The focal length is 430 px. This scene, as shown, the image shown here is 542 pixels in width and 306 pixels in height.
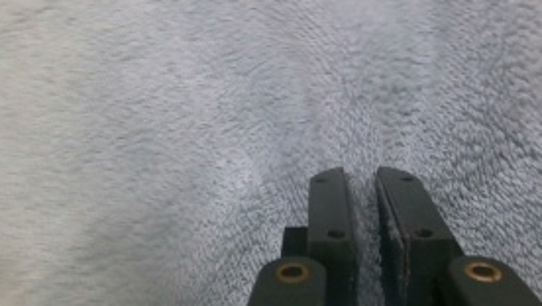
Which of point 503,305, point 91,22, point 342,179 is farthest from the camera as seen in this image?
point 91,22

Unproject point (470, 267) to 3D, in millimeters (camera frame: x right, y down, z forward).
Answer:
(33, 19, 67)

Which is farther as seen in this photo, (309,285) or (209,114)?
(209,114)

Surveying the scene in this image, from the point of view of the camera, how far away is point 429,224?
0.076m

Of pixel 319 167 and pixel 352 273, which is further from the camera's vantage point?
pixel 319 167

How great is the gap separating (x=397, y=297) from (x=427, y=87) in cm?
6.5

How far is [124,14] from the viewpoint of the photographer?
0.625 ft

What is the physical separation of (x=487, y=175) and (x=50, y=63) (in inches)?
6.99

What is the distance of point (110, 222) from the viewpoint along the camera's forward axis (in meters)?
0.139

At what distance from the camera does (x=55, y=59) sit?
193mm

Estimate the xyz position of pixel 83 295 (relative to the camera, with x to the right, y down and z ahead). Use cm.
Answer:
(-5.1, 3.9, 12.2)

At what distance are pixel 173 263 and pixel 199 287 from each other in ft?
0.045

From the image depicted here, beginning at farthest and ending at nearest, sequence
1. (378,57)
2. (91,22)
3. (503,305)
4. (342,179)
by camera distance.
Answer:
(91,22) > (378,57) > (342,179) > (503,305)

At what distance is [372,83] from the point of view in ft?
0.410

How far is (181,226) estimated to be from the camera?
0.127 metres

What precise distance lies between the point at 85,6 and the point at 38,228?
4.09 inches

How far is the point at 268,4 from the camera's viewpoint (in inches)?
6.51

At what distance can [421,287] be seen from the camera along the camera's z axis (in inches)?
2.87

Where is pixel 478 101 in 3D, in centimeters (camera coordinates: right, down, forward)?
(5.7, -1.4, 11.2)

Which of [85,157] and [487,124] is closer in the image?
[487,124]

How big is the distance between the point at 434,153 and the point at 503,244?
29mm

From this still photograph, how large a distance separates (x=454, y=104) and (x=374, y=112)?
2.2cm

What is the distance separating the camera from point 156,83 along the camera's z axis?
0.551 feet
